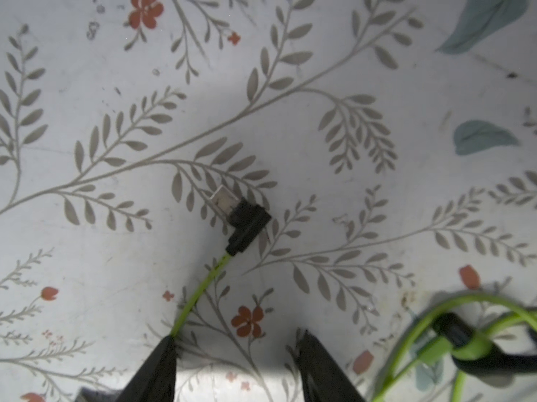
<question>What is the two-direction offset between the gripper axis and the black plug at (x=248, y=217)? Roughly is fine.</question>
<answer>right by 2 millimetres / up by 47 millimetres</answer>
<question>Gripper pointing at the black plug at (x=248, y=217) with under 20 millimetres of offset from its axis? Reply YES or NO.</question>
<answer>NO</answer>
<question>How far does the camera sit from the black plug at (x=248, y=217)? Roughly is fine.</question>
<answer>89 millimetres</answer>
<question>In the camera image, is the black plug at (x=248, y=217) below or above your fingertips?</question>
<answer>above</answer>
